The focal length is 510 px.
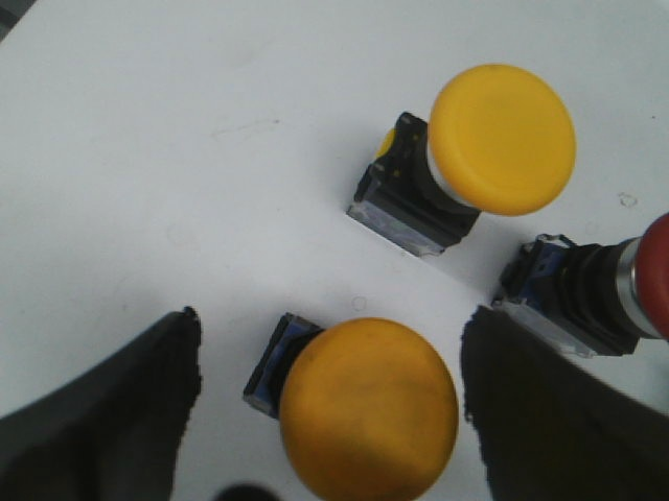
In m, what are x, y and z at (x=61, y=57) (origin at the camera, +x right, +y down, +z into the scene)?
(-0.094, -0.058, 0.178)

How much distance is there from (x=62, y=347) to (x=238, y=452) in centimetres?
6.5

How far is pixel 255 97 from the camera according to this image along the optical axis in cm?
19.0

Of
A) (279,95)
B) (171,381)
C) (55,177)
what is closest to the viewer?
(171,381)

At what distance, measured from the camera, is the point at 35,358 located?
0.520ft

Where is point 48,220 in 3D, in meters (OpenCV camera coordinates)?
(-0.093, -0.002, 0.167)

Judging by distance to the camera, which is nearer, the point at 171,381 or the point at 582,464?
the point at 582,464

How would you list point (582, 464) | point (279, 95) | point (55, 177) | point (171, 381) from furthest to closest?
point (279, 95) > point (55, 177) > point (171, 381) > point (582, 464)

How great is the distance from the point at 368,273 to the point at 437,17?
113 millimetres

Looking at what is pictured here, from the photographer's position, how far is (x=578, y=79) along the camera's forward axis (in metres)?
0.228

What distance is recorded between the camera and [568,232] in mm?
213

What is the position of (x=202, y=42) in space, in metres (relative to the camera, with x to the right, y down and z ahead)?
(-0.049, -0.068, 0.190)

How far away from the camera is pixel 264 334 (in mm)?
175

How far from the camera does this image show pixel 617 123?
0.229m

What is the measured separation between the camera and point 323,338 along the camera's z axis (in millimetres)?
109

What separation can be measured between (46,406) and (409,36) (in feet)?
0.610

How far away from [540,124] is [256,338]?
0.363ft

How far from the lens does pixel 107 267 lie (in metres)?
0.168

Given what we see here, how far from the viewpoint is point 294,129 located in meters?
0.192

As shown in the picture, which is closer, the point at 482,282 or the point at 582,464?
the point at 582,464

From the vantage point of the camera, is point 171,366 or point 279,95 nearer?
point 171,366

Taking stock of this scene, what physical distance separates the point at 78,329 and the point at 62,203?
0.041m

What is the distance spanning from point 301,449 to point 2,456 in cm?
5.5
